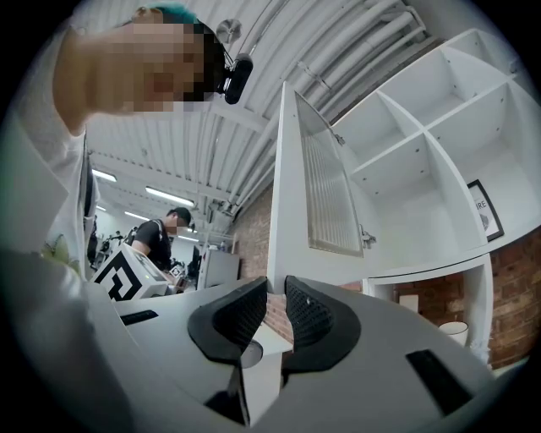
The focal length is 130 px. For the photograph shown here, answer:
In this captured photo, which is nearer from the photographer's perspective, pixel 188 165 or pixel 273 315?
pixel 273 315

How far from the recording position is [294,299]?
89mm

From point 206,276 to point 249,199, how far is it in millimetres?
1602

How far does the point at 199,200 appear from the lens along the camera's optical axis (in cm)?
316.4

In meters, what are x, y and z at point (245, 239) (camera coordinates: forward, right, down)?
(2.201, -0.524, 0.448)

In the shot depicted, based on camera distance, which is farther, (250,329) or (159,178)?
(159,178)

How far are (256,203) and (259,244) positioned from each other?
2.757 feet

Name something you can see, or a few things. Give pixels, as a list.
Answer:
- cabinet door (325, 186)

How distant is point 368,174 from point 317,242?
374 mm

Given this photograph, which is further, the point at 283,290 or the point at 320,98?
the point at 320,98

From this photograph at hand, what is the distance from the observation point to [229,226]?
12.229 feet

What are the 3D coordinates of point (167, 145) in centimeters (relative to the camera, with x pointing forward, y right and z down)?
(163.6, -182.8, -118.2)

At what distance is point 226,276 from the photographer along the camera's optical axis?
182.4 cm

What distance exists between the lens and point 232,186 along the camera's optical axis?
8.740ft

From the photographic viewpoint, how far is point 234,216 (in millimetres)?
3447

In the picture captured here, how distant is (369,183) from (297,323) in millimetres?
497

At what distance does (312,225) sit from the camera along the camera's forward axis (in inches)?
6.06

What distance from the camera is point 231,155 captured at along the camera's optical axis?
189.7cm
